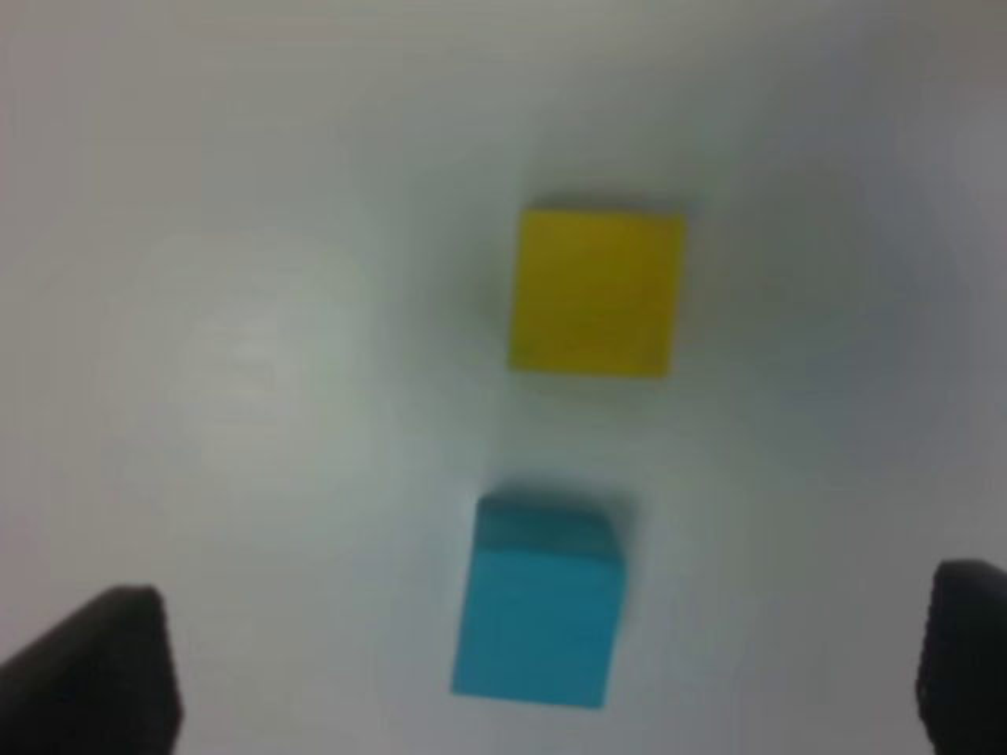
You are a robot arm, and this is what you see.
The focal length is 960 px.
Wider than 0.6 inches? I mean the yellow block at 595,282.
=> yes
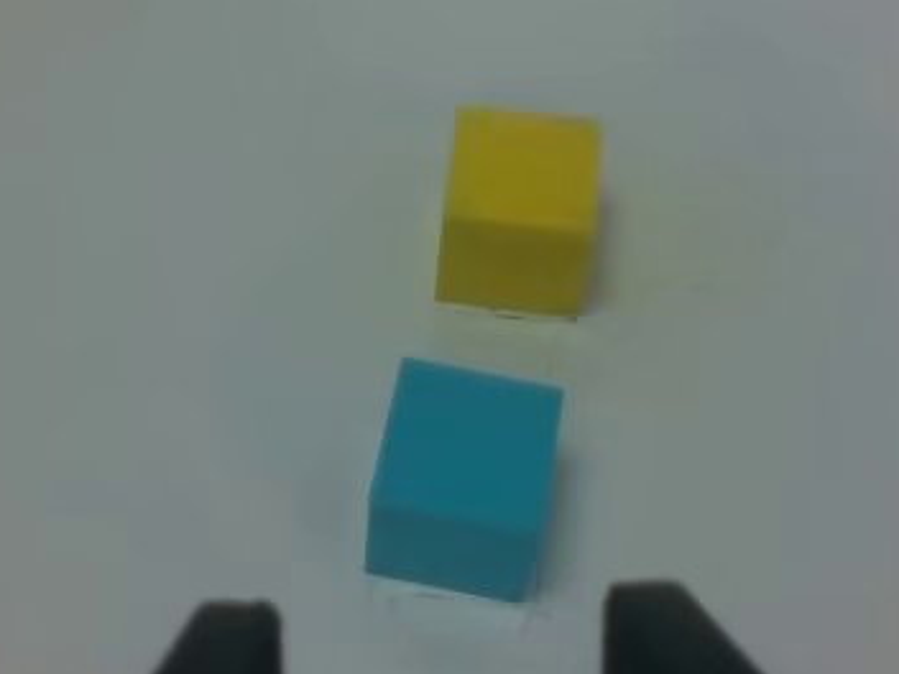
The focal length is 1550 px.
Wider than 0.8 inches? I mean the yellow cube at 522,187.
=> yes
